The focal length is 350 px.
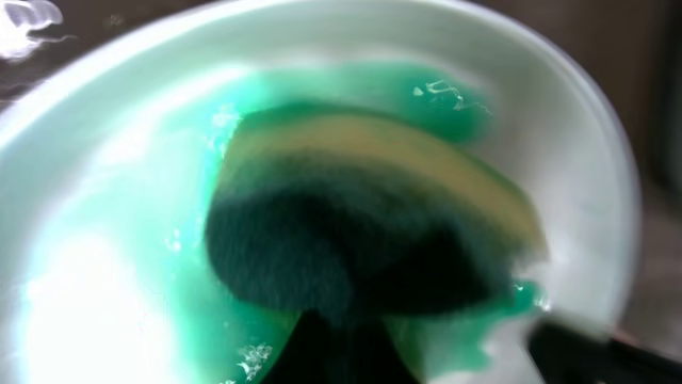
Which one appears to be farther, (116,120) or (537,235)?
(537,235)

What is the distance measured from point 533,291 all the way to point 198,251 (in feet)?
0.394

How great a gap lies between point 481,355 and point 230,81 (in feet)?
0.419

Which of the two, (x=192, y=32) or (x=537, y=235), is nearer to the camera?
(x=192, y=32)

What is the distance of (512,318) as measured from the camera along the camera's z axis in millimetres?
131

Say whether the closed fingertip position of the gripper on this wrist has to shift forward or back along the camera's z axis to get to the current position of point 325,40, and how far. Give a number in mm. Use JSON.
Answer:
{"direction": "back", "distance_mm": 17}

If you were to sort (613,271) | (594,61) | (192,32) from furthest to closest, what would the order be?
(613,271) → (594,61) → (192,32)

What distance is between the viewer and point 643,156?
127 millimetres

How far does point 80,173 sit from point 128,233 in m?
0.017

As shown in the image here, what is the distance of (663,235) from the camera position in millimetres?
151

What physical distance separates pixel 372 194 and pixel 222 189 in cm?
3.8

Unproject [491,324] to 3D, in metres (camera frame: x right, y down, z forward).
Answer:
(0.056, 0.049, 0.128)

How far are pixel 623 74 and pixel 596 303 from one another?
9.8cm

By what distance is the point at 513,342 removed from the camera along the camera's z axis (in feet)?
0.436

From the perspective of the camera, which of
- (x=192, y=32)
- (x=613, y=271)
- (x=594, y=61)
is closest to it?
(x=192, y=32)

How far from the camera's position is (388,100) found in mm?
90

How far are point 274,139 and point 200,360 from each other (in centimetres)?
6.6

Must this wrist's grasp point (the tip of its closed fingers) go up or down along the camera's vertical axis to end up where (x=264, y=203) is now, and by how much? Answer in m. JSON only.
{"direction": "up", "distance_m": 0.031}

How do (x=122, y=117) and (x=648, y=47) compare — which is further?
(x=648, y=47)

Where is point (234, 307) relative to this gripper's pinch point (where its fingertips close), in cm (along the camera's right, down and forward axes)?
(-2.9, -0.2, 0.0)

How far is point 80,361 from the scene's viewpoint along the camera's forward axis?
0.089 meters

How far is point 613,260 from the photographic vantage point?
0.145 metres

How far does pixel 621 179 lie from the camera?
0.128 metres

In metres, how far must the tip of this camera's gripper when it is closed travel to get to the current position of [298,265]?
0.021

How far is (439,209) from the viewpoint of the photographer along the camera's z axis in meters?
0.100

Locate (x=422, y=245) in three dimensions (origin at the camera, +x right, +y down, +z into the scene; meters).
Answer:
(0.024, 0.015, 0.101)

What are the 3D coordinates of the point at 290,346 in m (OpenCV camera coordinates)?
(-0.010, 0.030, 0.068)
